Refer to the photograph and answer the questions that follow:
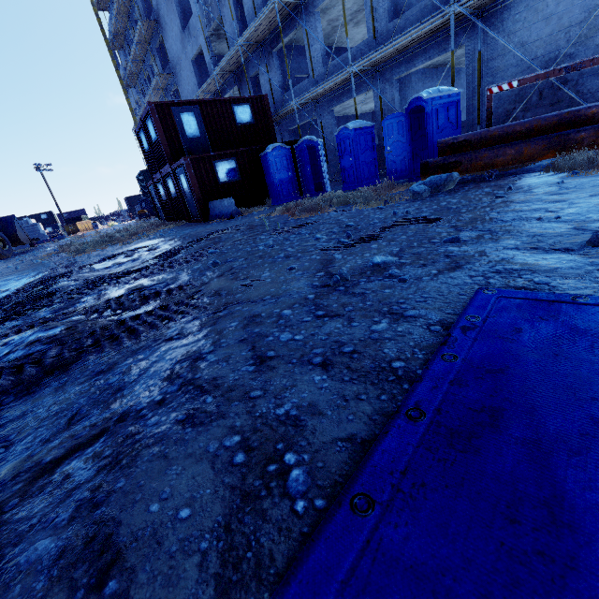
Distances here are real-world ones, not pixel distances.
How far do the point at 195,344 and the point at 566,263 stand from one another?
2642 mm

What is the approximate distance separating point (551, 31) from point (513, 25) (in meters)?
1.09

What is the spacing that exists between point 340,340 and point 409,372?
0.47m

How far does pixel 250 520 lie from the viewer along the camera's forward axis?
0.91m

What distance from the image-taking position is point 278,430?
121 centimetres

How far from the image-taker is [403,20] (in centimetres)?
1101

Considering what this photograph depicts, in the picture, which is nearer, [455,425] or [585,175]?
[455,425]

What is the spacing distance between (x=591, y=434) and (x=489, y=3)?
12.7 m

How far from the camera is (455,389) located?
119 centimetres

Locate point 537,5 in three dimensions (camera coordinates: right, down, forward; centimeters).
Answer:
(652, -805, 820)

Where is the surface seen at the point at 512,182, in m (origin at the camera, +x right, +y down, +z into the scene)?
(4.02, -2.20, 5.66)

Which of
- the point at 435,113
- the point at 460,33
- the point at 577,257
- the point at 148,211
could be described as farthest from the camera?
the point at 148,211

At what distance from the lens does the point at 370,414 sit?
1192 millimetres

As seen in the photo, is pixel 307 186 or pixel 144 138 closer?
pixel 307 186

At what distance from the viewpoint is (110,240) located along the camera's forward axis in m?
12.9

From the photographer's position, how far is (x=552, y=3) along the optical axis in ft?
26.2

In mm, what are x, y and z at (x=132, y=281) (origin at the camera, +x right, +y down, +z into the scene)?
(-2861, -313, 5129)

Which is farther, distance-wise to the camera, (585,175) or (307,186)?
(307,186)

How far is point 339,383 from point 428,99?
9690 mm

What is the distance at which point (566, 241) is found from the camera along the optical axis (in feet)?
8.03

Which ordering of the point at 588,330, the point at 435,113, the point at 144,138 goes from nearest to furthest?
the point at 588,330 < the point at 435,113 < the point at 144,138

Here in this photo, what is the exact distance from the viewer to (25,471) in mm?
1444

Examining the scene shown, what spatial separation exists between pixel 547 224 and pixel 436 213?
1.66m
